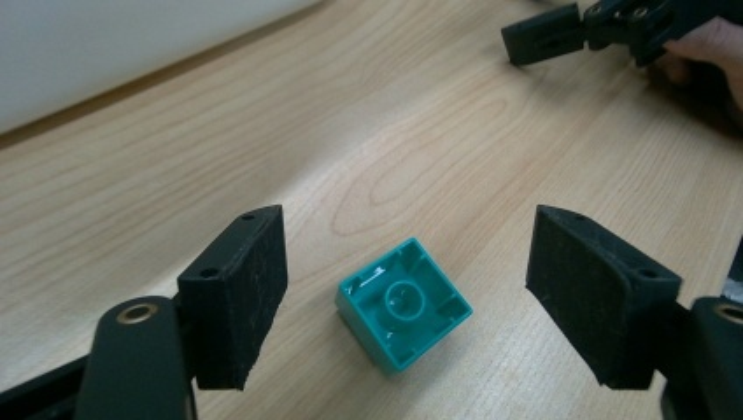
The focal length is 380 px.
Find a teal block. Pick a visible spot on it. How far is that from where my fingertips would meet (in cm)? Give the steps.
Where the fingertips would meet: pixel (404, 235), depth: about 11.4 cm
Teal block: pixel (400, 303), depth: about 12.5 cm
Forward = object depth - fingertip depth = 12.5 - 11.4 = 1.1 cm
Right of the fingertips: about 0.0 cm
Down from the fingertips: about 2.3 cm
Total distance = sqrt(forward^2 + right^2 + down^2) = sqrt(1.1^2 + 0.0^2 + 2.3^2) = 2.5 cm
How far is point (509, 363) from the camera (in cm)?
13.9
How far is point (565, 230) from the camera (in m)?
0.09
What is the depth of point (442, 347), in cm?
13.7
